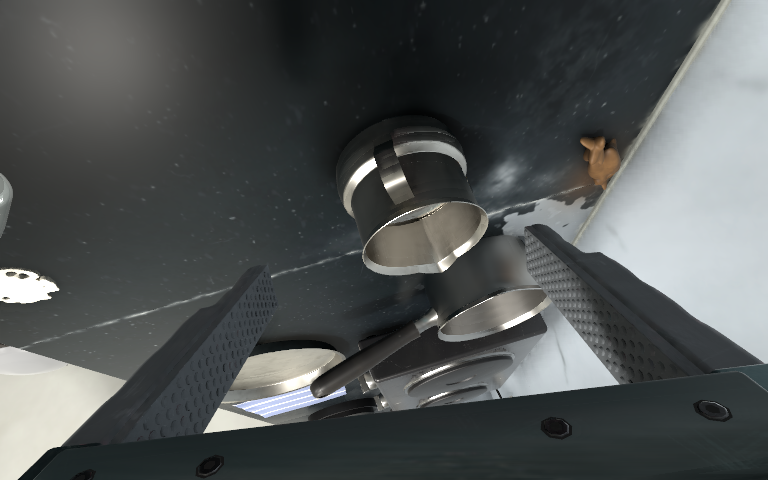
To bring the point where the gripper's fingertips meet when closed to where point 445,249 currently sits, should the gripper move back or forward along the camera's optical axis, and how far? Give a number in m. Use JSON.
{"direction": "forward", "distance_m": 0.092}

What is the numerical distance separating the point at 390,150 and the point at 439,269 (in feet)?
0.39

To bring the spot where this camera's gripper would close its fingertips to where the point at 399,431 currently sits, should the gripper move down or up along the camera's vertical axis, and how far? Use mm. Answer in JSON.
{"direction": "down", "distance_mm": 19}

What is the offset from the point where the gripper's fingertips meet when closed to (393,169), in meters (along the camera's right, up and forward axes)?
(-0.001, 0.051, 0.006)

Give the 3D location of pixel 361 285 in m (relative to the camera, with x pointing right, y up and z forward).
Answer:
(-0.026, -0.052, 0.466)

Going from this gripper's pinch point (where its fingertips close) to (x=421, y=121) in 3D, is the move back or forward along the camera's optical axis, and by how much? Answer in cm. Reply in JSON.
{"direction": "forward", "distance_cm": 4.9}

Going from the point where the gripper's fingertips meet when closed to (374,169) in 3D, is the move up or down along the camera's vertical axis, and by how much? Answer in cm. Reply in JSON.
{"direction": "up", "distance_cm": 5.7}

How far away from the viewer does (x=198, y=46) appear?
19.4 centimetres

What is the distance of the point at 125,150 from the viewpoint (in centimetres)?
23.2

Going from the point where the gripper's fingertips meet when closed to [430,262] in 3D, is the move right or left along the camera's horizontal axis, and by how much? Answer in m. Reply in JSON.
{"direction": "right", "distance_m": 0.028}

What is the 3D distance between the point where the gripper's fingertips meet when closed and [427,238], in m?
0.11

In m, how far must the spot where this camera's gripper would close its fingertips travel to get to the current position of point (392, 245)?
0.10

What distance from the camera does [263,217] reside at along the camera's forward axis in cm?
31.6

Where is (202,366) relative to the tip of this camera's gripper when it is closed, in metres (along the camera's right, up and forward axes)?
(-0.066, -0.028, -0.073)

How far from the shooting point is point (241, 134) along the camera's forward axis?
9.62 inches

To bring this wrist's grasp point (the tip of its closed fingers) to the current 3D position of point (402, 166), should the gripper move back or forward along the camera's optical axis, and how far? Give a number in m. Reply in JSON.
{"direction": "forward", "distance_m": 0.036}

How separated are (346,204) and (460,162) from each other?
0.267 feet

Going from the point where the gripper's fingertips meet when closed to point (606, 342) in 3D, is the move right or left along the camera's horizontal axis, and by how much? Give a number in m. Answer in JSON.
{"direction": "right", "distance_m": 0.061}

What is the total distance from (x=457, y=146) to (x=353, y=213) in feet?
0.27

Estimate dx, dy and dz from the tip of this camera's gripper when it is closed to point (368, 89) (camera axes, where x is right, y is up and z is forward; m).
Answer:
(-0.016, 0.103, 0.033)
